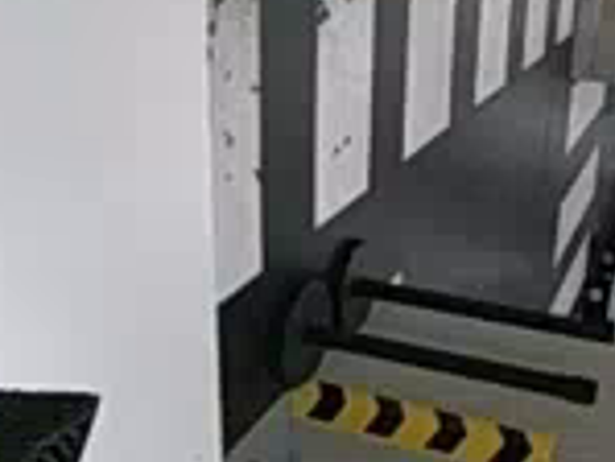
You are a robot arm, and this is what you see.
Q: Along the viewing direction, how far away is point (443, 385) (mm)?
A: approximately 2726 mm
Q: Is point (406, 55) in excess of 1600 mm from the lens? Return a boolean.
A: true
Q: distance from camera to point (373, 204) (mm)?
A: approximately 3165 mm
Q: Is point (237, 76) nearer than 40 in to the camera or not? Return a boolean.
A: false
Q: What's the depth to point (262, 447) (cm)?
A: approximately 268.3 cm
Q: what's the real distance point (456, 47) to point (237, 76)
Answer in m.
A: approximately 1.790 m
